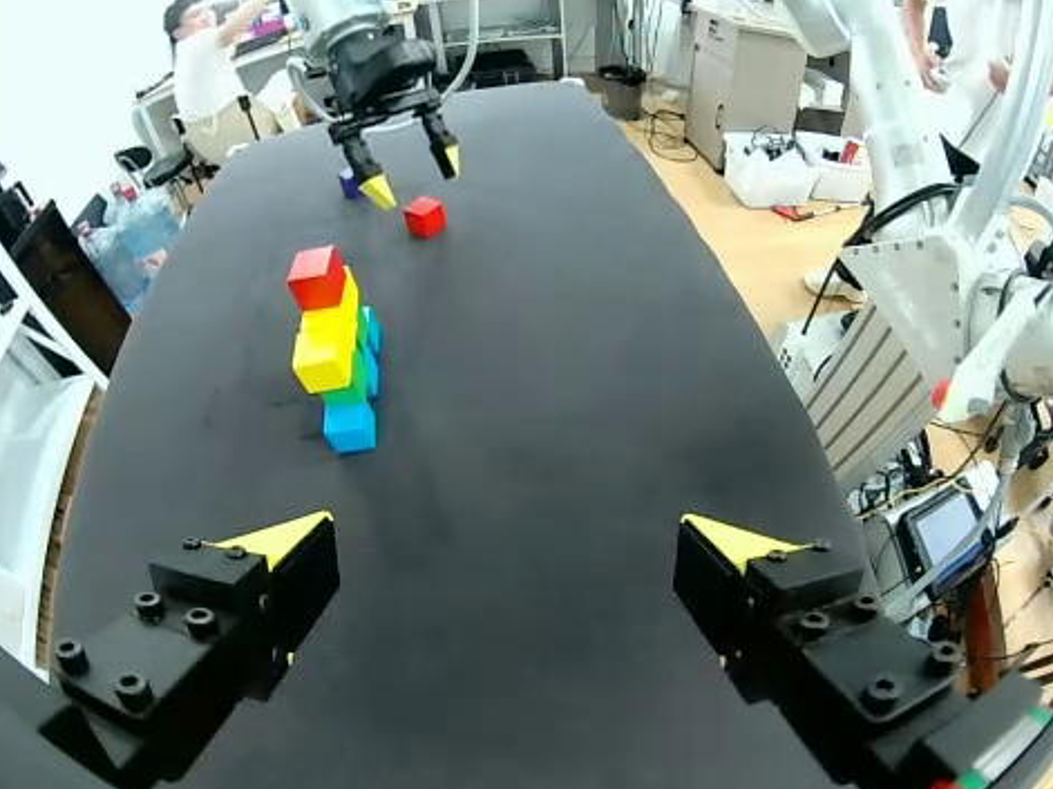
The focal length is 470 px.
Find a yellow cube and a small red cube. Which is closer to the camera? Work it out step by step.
Yellow cube: pixel (320, 360), depth ≈ 28.0 cm
Small red cube: pixel (425, 217), depth ≈ 47.5 cm
Depths: 28.0 < 47.5
Closer to the camera: yellow cube
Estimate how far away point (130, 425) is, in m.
0.366
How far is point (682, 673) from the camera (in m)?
0.218
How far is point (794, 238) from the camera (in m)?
1.594
